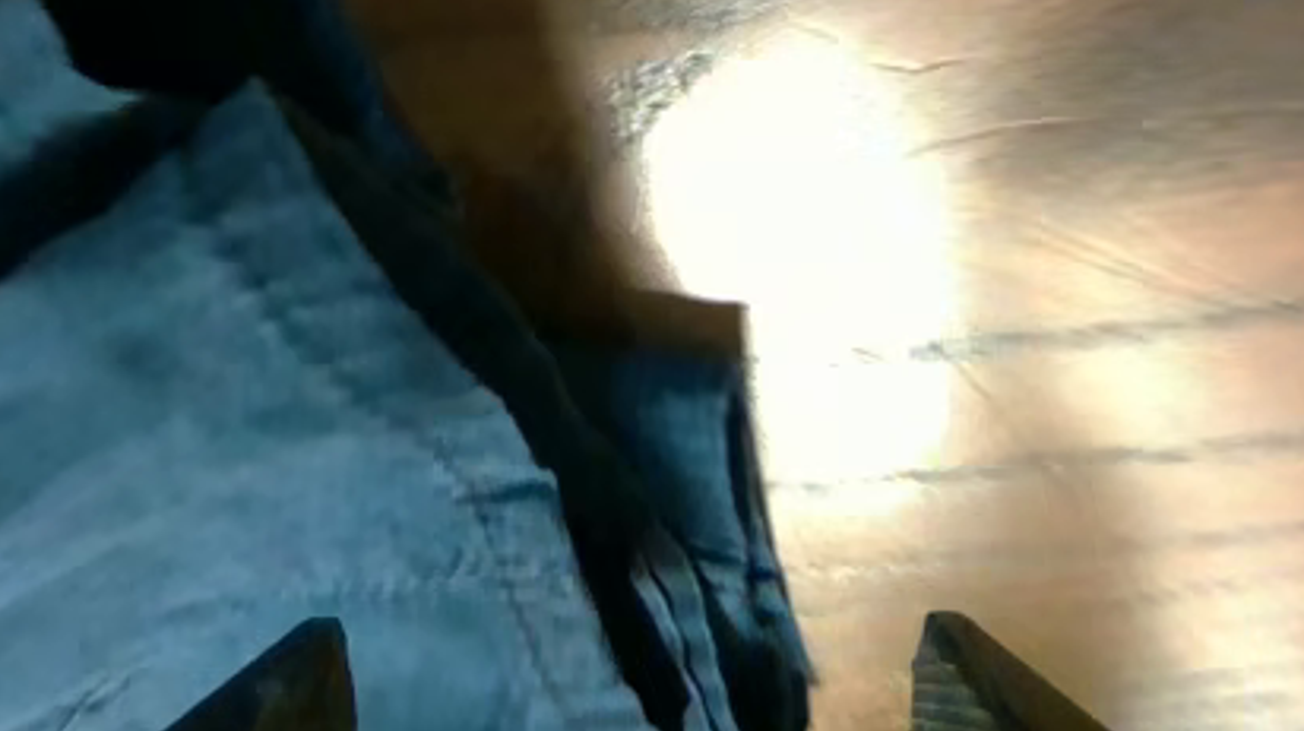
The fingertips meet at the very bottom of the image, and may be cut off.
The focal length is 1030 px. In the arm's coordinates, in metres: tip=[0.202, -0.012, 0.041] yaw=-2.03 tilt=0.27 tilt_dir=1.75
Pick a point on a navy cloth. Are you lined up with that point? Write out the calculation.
Navy cloth: pixel (99, 400)
Spot straight below the gripper: (718, 362)
Gap right in the image ≈ -0.072 m
Gap up in the image ≈ 0.003 m
Image right, in the arm's axes = (cos(yaw), sin(yaw)) = (cos(-2.03), sin(-2.03)) = (-0.443, -0.896)
Image up, in the arm's axes = (-sin(yaw), cos(yaw)) = (0.896, -0.443)
Move = gap right * image right + gap up * image up = -0.072 * (-0.443, -0.896) + 0.003 * (0.896, -0.443) = (0.035, 0.063) m
Goal = tip + move = (0.202, -0.012) + (0.035, 0.063) = (0.237, 0.051) m
Distance to move = sqrt(0.035^2 + 0.063^2) = 0.072 m
Lined up (within 0.02 m)? 0.072 >= 0.02, so no
